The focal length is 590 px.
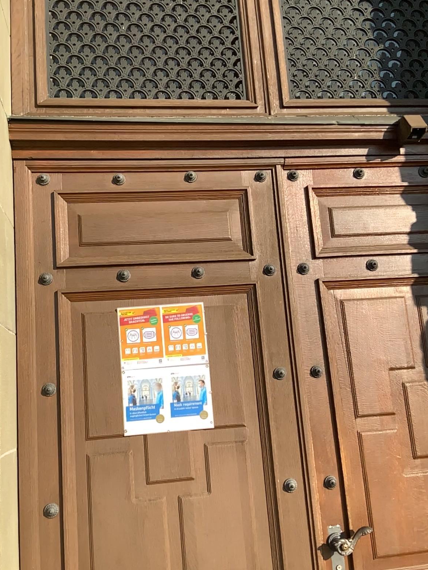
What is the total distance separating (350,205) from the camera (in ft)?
10.2

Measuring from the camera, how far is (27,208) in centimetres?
278

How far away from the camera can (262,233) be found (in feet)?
9.77

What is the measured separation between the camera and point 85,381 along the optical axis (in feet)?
8.88

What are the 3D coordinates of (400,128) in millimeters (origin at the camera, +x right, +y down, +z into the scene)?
(986, -831, 3132)

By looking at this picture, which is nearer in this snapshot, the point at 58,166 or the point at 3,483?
the point at 3,483

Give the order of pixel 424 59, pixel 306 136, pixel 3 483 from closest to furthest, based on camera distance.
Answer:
pixel 3 483 → pixel 306 136 → pixel 424 59

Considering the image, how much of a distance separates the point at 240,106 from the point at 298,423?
64.6 inches

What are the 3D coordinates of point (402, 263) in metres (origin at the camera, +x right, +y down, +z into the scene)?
(0.99, -0.11, 3.11)

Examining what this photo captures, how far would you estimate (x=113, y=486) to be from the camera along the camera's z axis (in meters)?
2.65

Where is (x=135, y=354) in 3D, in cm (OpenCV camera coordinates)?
(-37, 33, 277)

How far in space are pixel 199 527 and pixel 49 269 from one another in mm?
1386

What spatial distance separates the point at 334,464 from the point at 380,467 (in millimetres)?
239

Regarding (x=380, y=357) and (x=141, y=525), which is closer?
(x=141, y=525)

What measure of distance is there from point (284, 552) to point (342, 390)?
2.63 ft

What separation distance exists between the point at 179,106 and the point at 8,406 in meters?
1.68

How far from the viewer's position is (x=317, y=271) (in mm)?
3008

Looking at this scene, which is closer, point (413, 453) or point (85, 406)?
point (85, 406)

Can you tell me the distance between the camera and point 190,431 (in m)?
2.75

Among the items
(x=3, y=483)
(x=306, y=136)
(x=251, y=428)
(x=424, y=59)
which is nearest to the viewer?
(x=3, y=483)

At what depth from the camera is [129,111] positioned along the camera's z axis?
9.53 ft

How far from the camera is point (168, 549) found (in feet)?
8.64

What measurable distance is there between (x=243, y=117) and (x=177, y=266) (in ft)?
2.82
